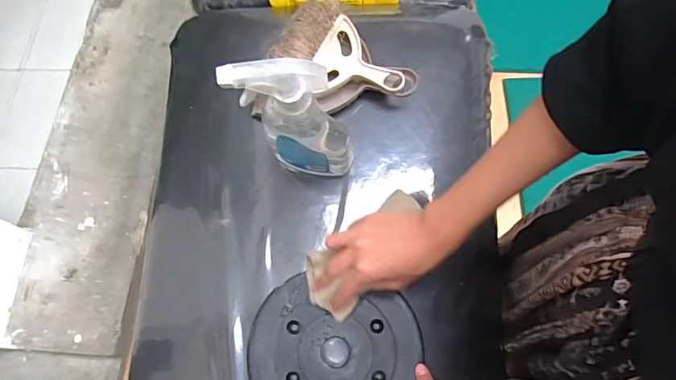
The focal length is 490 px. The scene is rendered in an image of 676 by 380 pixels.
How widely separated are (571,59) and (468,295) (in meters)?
0.32

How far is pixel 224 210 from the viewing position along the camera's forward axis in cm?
60.1

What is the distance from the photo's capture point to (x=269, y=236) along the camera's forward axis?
57.3 cm

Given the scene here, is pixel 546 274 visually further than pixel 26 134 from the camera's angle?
No

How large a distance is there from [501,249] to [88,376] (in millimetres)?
996

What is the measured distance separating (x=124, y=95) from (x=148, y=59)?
0.14 meters

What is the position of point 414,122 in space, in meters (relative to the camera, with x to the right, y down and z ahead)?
(0.096, -0.084, 0.610)

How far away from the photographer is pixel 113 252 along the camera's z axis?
119.9cm

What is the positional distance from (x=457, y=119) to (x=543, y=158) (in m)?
0.23

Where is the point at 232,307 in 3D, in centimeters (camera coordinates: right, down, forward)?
(-12.2, 13.5, 56.0)

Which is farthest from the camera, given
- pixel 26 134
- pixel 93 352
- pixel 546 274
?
pixel 26 134

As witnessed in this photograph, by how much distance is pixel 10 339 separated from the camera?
3.677 ft

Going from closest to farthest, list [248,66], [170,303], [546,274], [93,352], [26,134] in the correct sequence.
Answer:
1. [248,66]
2. [546,274]
3. [170,303]
4. [93,352]
5. [26,134]

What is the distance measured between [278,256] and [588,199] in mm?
329

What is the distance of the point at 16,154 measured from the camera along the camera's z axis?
1.62 m

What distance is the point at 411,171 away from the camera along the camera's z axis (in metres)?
0.74

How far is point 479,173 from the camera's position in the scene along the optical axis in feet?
1.41

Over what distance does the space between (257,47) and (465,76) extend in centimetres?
29.3

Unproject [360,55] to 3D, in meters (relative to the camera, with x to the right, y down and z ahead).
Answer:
(0.029, -0.167, 0.603)

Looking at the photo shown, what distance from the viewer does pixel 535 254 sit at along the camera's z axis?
0.53 metres

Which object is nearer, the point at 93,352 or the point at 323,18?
the point at 323,18

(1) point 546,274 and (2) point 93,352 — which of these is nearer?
(1) point 546,274

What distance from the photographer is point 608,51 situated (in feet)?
1.11
